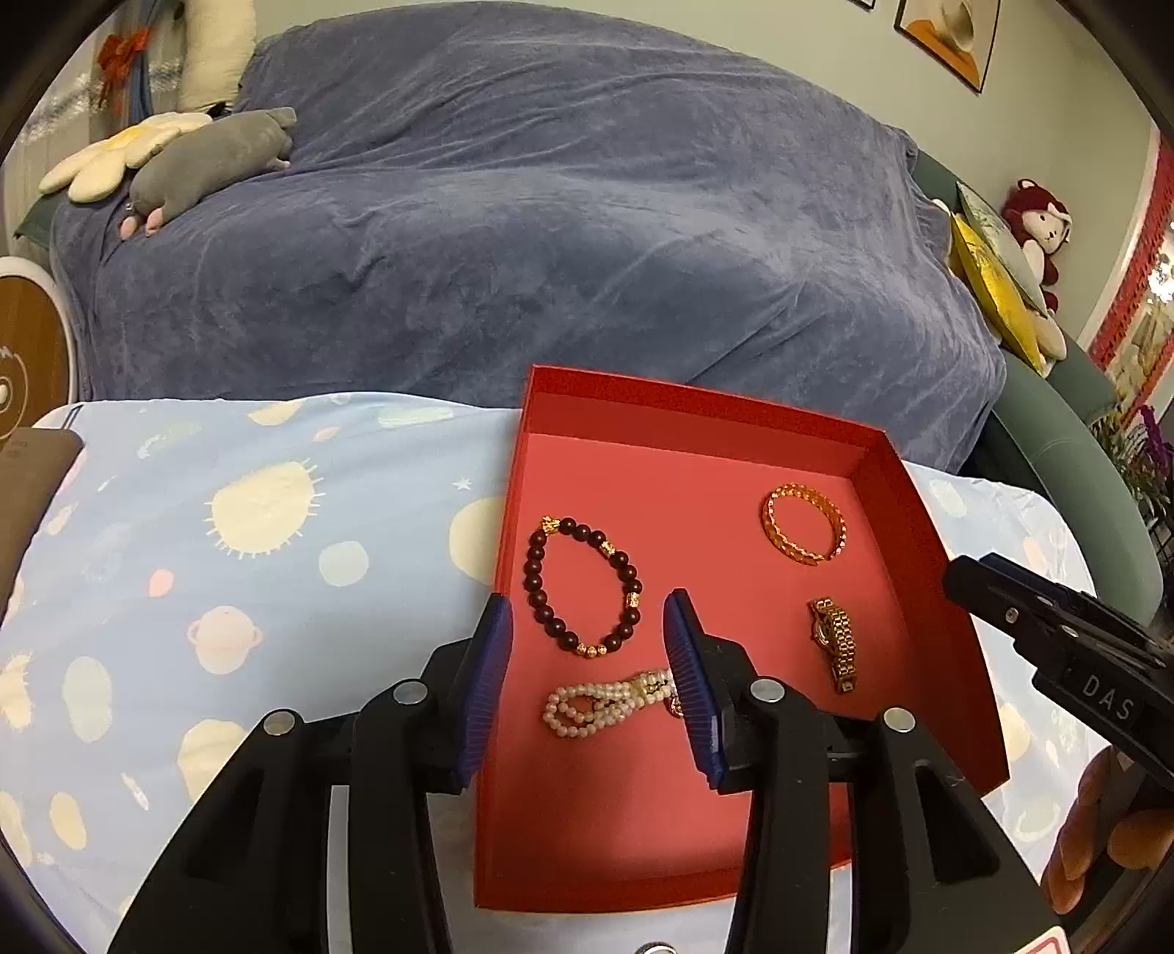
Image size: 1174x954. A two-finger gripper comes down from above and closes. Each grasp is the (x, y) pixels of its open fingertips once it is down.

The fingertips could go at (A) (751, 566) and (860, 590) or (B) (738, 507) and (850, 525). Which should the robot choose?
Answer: B

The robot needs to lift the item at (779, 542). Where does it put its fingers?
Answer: [[743, 523], [849, 525]]

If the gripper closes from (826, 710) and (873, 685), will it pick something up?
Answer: No

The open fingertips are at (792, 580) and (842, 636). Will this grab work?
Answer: No

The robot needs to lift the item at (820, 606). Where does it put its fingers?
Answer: [[806, 653], [855, 636]]

